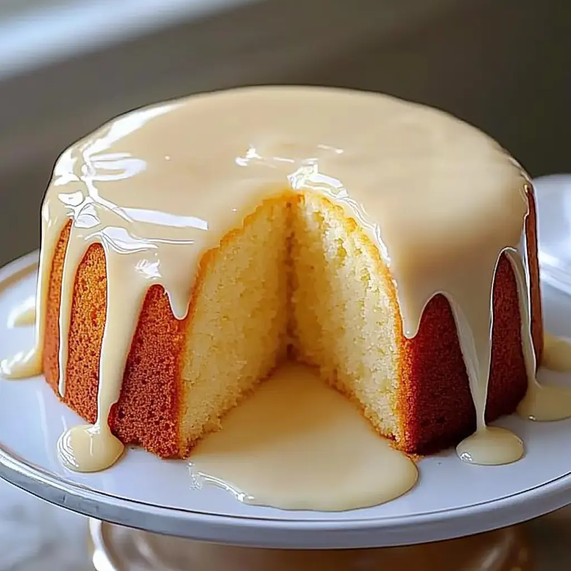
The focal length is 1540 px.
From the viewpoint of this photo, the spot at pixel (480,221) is 58.7 cm away.
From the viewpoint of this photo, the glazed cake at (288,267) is 64.6 cm away.
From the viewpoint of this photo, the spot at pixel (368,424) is 60.7 cm away.
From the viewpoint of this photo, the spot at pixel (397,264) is 57.3 cm away.
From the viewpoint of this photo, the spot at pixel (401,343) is 58.6 cm away.
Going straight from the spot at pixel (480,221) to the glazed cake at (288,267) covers 9.5 cm.
